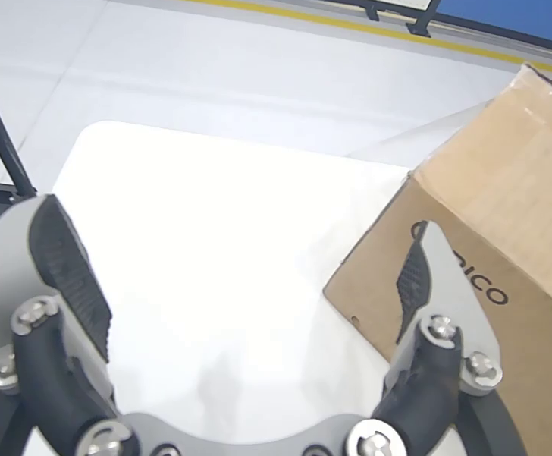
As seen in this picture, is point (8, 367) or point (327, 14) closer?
point (8, 367)

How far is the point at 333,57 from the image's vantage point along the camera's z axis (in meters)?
1.831

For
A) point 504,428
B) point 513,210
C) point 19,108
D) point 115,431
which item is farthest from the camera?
point 19,108

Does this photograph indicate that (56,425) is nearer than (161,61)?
Yes

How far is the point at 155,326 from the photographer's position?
0.294 m

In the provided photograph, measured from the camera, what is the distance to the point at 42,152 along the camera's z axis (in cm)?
111.7

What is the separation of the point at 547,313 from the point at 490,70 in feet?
7.897

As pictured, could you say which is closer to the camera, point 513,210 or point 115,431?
point 115,431

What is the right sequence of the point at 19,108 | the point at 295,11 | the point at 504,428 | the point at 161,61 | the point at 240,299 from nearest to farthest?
the point at 504,428, the point at 240,299, the point at 19,108, the point at 161,61, the point at 295,11

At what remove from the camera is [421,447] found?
68mm

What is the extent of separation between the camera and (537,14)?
6.922ft

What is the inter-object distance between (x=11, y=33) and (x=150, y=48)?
24.12 inches

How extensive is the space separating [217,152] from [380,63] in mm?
1776

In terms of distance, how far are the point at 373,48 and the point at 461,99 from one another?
20.97 inches

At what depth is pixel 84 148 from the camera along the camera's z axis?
37.3 cm

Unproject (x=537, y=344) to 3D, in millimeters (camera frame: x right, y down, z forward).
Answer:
(141, 63, 206)

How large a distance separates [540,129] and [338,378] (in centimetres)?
22.8

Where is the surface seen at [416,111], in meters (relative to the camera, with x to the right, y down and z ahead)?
(0.655, -0.545, 1.718)

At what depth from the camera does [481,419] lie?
8.3cm

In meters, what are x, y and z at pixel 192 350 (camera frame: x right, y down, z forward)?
(-0.067, 0.099, 0.292)

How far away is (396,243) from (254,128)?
1.241 m

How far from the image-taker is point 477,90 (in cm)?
194.1

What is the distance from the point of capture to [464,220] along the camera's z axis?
7.92 inches
